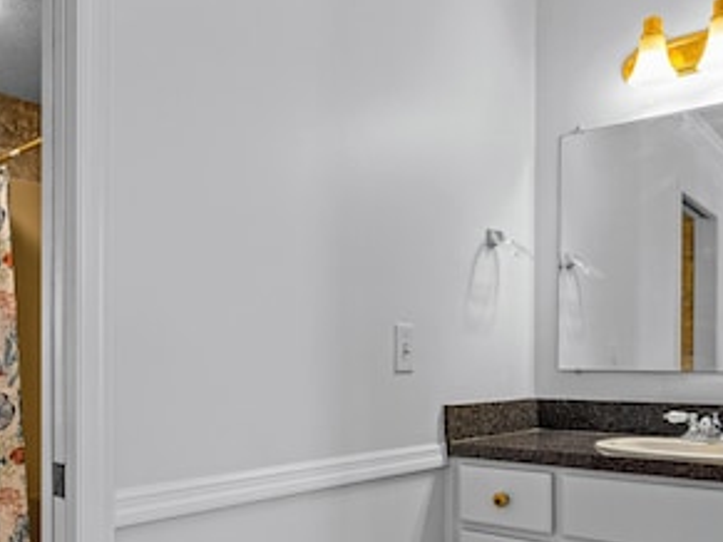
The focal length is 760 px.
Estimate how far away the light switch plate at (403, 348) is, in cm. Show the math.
Endpoints: (403, 323), (403, 374)
Physical size ≈ 13.1 cm
Size in the image = 374 - 323 = 51 px
Depth = focal length · physical size / size in the image = 760 · 13.1 / 51 = 195.2 cm
